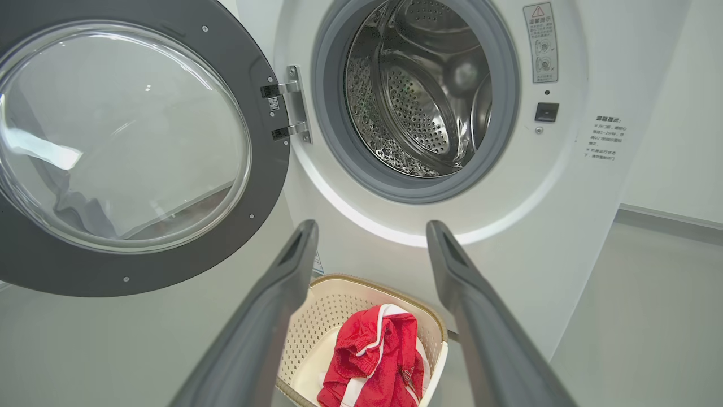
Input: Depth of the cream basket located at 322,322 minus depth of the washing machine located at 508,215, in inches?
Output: The cream basket located at 322,322 is 7.7 inches farther back.
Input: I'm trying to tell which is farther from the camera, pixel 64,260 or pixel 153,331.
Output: Pixel 153,331 sits farther back.
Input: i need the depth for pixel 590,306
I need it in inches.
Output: Depth: 24.6 inches.
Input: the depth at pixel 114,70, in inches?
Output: Approximately 12.1 inches.
